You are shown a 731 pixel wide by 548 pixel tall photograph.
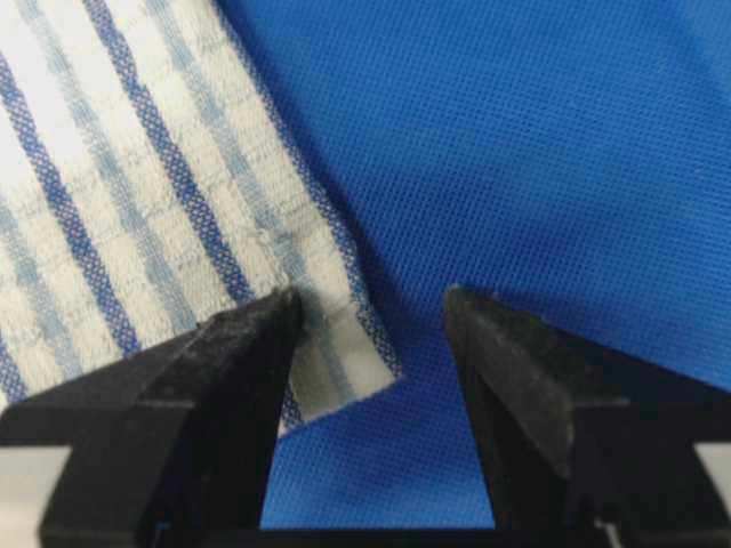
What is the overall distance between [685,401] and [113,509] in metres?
0.066

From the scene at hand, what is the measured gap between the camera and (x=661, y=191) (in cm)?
16.2

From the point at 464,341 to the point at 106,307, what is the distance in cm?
7.9

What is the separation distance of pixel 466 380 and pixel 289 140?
6.5 cm

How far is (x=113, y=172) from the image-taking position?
0.164m

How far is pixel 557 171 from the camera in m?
0.164

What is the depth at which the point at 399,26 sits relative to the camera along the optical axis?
0.550ft

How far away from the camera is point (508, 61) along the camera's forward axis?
0.165m

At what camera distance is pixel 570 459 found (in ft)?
0.307

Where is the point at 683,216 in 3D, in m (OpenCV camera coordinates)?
(0.070, -0.015, 0.161)

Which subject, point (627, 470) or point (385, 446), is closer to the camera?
point (627, 470)

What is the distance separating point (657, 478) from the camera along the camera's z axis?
0.250 feet

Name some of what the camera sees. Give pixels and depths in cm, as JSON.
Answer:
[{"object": "towel", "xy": [113, 170], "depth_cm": 16.4}]

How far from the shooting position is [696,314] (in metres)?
0.160

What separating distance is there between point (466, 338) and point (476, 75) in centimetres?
6.0

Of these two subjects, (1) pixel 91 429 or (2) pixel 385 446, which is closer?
(1) pixel 91 429

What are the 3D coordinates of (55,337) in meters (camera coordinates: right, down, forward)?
(-0.067, 0.012, 0.163)
